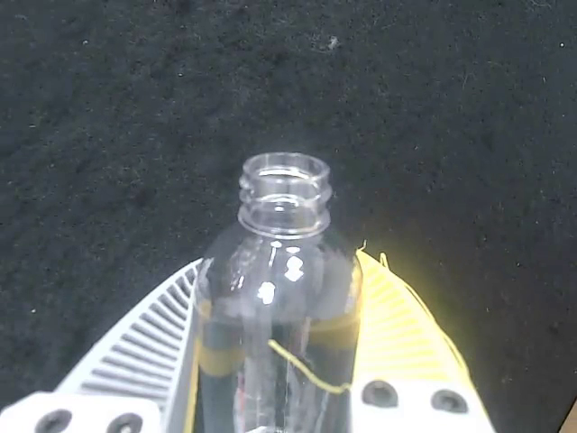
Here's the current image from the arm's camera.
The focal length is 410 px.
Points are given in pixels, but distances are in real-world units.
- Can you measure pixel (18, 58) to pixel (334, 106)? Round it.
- The direct distance between pixel (18, 58) and pixel (334, 106) works out to 0.15 m.
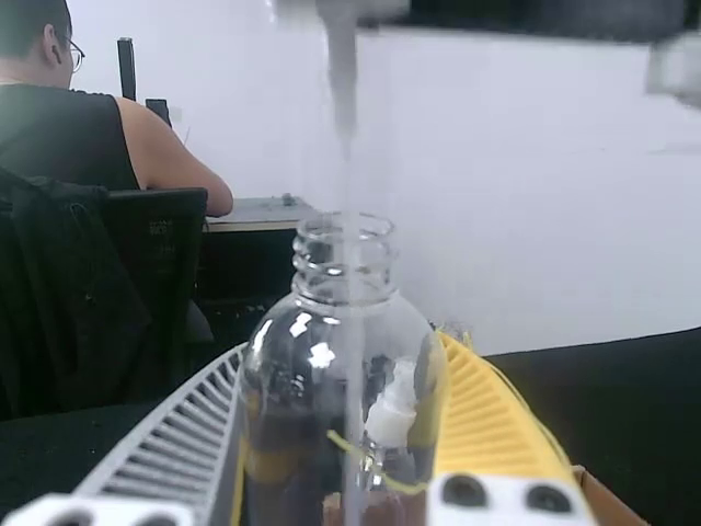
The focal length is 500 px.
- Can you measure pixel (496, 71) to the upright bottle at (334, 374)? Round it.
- The direct distance between pixel (496, 71) and the upright bottle at (334, 374) works out to 1.23 m.
